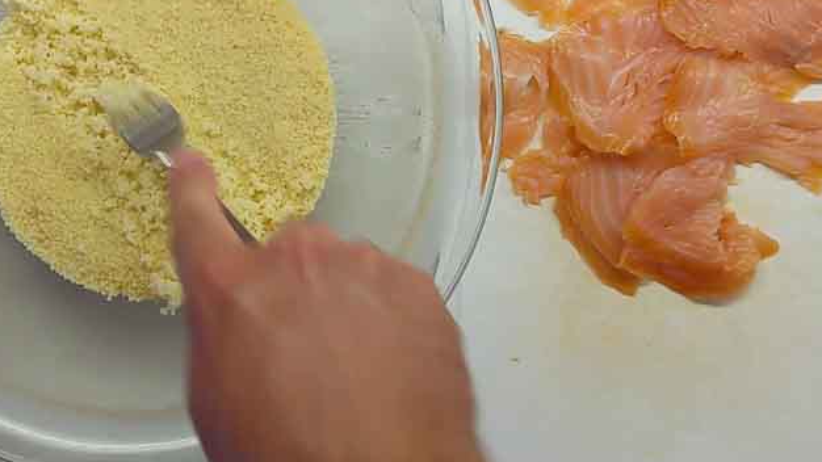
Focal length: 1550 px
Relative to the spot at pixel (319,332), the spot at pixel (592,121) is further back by 21.5 centimeters.
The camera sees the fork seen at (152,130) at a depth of 67.7 centimeters.
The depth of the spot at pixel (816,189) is 79.4 centimeters.
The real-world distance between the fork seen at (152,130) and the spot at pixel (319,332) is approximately 15.3 centimeters.
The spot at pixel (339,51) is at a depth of 73.3 centimeters.
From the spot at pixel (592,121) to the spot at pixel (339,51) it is 14.1 centimeters.
